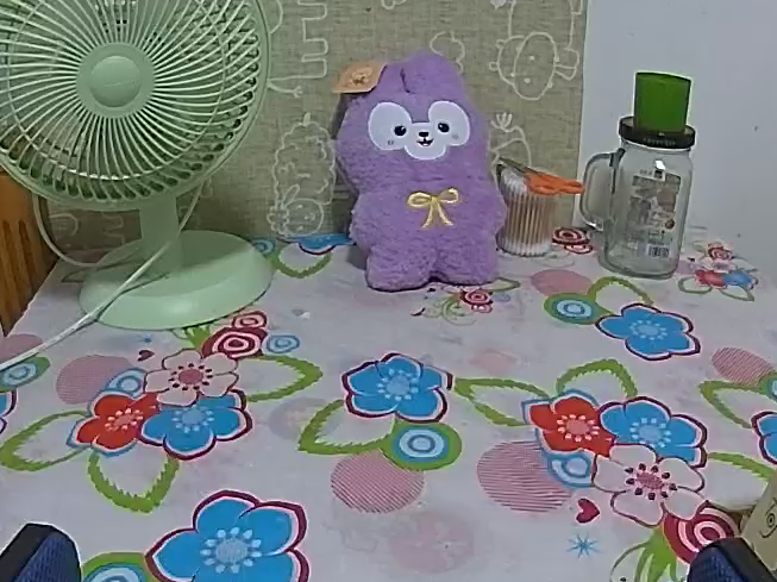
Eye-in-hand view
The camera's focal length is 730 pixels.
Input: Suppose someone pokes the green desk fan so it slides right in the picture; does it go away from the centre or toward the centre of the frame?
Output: toward the centre
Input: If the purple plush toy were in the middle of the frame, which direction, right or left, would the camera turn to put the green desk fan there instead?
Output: left
